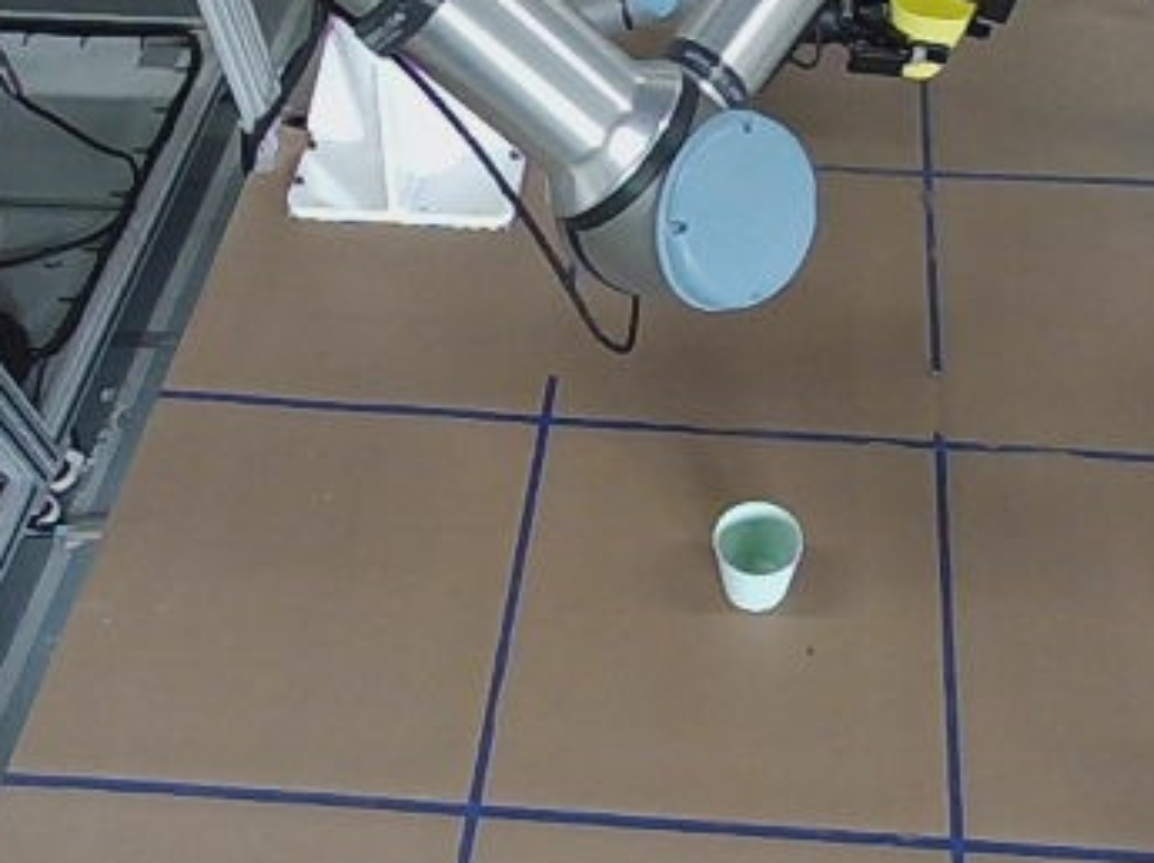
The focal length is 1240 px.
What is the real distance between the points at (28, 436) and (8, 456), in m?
0.054
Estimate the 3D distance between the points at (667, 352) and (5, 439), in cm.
132.9
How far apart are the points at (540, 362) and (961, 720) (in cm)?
56.4
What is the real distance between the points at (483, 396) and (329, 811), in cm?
44.2
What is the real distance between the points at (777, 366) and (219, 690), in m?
0.623
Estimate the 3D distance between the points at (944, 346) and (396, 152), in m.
0.639
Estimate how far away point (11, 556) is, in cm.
203.6
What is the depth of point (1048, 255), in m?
1.392
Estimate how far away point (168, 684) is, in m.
1.088
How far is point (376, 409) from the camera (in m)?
1.260
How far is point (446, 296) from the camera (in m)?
1.346
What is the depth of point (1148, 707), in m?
1.075
